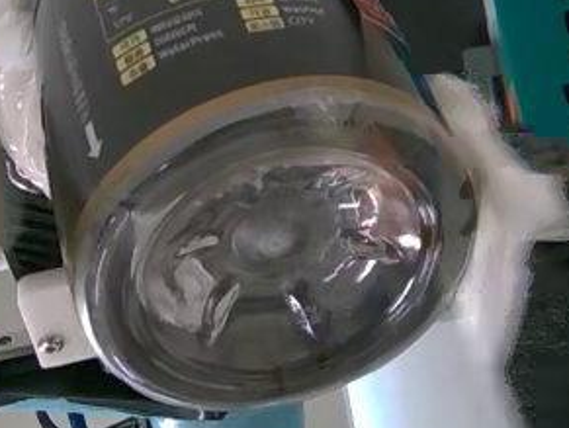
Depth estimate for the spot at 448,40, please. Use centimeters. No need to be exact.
Depth: 115 cm.
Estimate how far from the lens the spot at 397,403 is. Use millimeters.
2428 mm or so.
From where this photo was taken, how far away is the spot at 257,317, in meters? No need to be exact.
0.11 m.
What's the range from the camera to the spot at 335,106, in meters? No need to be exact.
The depth is 0.09 m.
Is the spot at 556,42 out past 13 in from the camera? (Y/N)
Y
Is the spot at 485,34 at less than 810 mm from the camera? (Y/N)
N
